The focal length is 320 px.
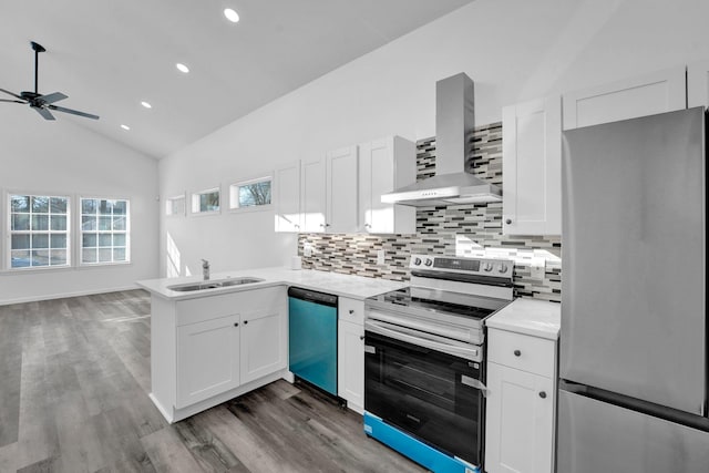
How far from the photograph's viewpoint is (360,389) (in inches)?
94.7

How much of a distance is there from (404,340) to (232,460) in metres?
1.33

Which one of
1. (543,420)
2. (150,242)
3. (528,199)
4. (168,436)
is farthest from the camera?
(150,242)

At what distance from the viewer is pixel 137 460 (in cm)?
203

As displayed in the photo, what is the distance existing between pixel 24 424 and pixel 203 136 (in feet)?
16.1

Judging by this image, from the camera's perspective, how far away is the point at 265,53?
3375mm

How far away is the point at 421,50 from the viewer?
2809 mm

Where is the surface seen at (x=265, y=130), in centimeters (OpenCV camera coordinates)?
(-125, -149, 454)

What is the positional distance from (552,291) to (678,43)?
1523 mm

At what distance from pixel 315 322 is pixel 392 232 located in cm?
100

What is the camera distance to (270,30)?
3.01 meters

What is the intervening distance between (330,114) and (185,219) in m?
4.65

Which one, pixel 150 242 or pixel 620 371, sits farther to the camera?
pixel 150 242

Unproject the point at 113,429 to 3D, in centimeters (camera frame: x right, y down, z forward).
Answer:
(-174, 139, 234)

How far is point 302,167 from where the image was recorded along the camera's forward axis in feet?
11.0

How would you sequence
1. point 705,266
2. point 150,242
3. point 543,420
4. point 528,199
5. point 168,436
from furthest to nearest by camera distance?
point 150,242 > point 168,436 > point 528,199 > point 543,420 > point 705,266

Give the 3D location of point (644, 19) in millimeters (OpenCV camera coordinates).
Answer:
(1642, -1230, 1834)

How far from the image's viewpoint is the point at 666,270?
4.00 feet

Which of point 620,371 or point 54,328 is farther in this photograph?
point 54,328

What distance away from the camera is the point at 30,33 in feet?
13.2

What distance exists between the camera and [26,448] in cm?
212

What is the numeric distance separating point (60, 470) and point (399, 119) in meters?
3.47

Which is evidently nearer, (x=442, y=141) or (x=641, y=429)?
(x=641, y=429)
